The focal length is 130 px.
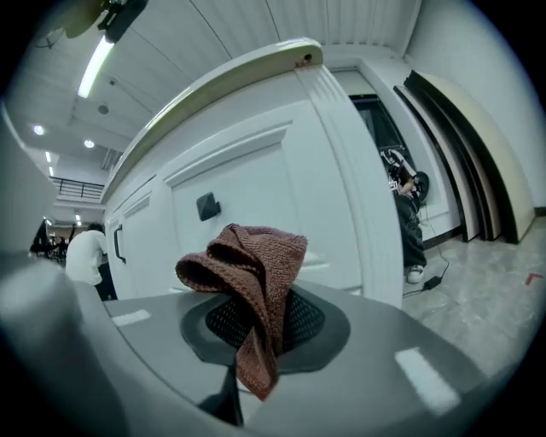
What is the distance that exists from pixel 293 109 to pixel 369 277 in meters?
0.207

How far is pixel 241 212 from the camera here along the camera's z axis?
151 mm

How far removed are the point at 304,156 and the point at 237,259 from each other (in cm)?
11.9

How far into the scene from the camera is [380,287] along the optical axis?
0.102 meters

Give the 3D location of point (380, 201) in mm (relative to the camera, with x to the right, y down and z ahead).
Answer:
(108, -13, 107)

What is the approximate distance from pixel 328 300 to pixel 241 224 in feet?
0.385

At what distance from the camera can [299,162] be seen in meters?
0.131

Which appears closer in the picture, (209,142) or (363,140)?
(363,140)

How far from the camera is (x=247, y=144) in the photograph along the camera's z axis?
14.5 centimetres

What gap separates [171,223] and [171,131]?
0.665 ft

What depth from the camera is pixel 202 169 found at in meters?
0.167

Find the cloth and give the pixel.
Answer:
(252, 272)

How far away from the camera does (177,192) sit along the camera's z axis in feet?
0.607

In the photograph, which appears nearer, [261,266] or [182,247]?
[261,266]

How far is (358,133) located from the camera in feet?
0.374

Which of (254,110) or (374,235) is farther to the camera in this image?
(254,110)

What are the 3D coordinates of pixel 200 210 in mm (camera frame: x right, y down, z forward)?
(-89, -5, 145)

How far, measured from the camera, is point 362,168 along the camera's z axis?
4.44 inches
